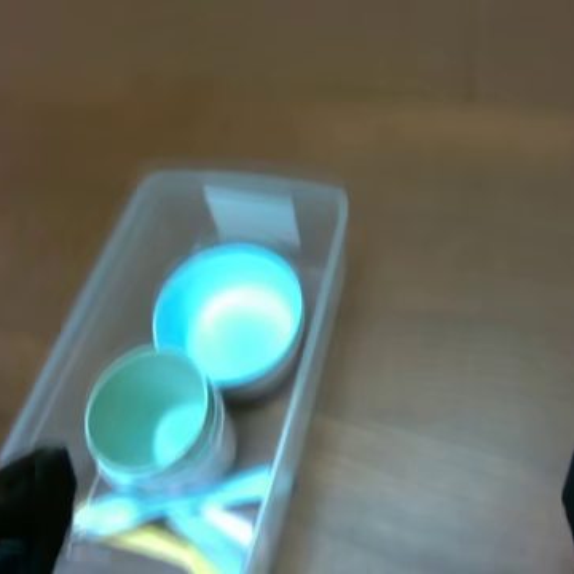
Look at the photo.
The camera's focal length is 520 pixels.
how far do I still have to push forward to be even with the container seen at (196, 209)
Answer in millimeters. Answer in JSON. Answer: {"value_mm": 396}
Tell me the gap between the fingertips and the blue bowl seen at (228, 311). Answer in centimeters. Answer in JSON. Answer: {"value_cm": 36}
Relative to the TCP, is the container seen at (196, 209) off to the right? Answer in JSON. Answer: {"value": false}
